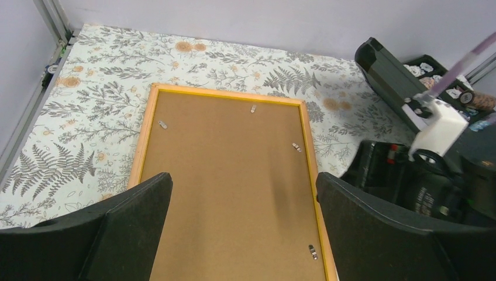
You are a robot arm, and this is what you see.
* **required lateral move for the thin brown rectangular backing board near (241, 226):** left
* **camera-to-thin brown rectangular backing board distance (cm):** 42
